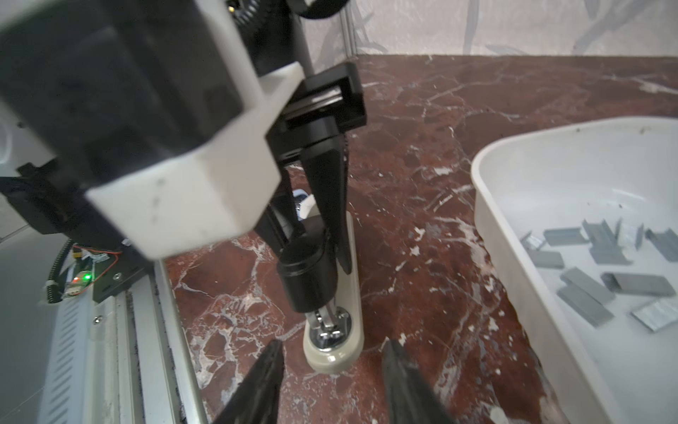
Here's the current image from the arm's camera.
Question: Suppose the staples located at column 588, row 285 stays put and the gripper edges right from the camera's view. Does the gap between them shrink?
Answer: Yes

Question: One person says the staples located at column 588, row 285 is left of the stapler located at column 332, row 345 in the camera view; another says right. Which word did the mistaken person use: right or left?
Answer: Left

